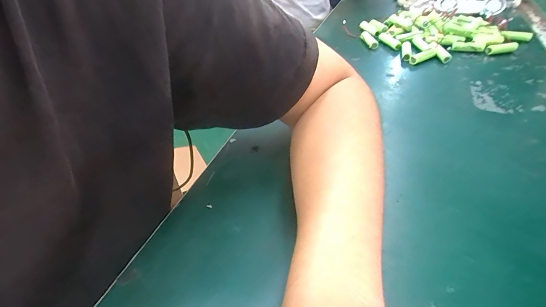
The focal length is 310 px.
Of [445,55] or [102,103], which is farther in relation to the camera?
[445,55]

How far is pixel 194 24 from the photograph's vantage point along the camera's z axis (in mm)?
205

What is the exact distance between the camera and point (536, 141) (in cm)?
35.0

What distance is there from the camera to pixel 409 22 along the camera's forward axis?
57.1 centimetres

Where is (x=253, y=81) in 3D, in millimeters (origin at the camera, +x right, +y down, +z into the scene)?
(-16, -59, 252)

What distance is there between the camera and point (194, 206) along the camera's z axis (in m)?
0.284

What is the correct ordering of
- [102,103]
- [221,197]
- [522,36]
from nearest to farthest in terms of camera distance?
[102,103], [221,197], [522,36]

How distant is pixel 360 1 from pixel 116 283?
0.966m

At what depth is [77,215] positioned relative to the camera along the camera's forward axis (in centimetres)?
22.6

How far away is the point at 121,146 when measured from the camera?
0.740ft

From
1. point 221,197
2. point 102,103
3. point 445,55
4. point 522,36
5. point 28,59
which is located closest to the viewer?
point 28,59

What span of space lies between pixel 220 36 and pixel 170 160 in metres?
0.108

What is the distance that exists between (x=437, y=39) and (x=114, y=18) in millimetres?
530

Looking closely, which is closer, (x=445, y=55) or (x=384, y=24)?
(x=445, y=55)

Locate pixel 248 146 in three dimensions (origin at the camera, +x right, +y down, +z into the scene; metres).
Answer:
(-0.029, -0.007, 0.352)

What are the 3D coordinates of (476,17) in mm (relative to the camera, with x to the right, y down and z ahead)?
(405, -271, 612)

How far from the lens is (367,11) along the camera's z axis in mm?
885

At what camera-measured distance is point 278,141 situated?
343mm

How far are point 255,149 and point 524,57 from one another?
1.614ft

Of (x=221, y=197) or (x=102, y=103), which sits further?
(x=221, y=197)

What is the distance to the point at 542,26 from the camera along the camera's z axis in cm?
63.9

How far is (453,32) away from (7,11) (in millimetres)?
597
